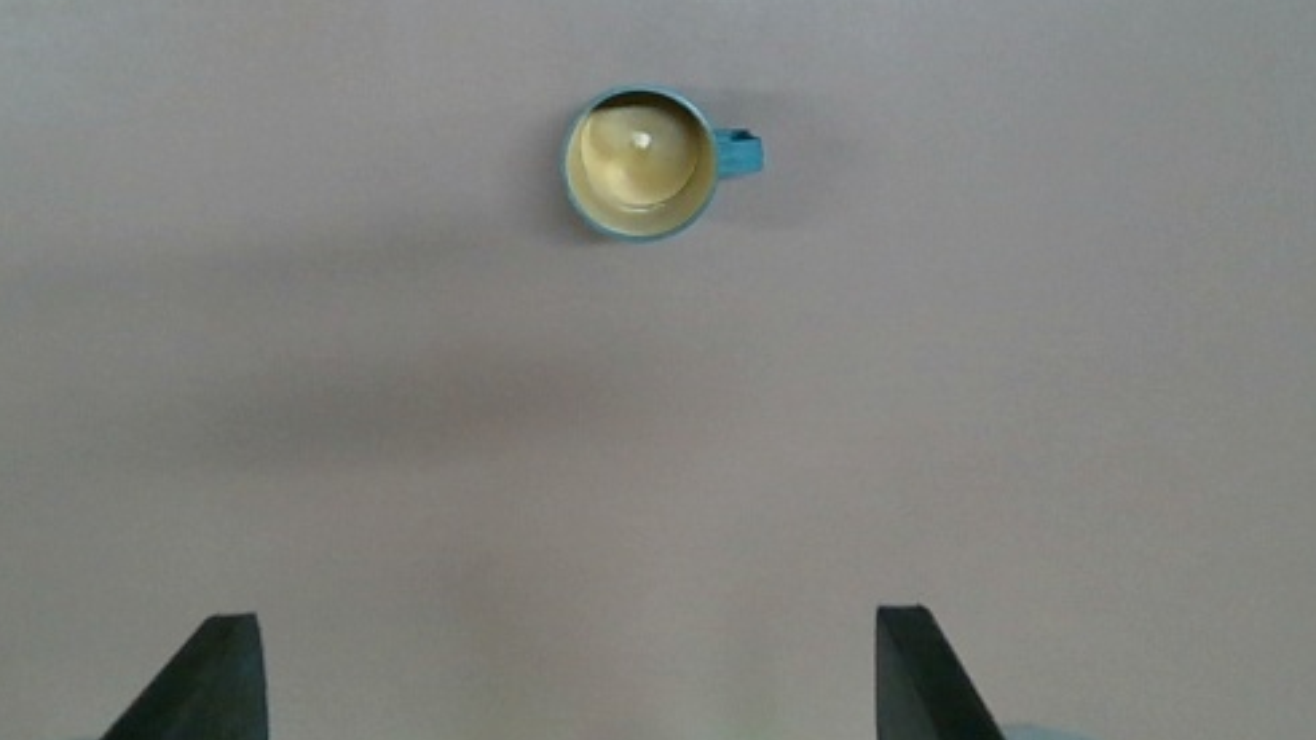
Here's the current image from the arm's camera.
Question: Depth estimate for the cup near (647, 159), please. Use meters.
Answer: 0.621 m

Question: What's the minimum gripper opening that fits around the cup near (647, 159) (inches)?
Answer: 3.6 in

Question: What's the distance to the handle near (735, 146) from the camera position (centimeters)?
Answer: 59.5 cm

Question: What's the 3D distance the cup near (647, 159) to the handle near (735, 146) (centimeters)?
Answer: 5.7 cm

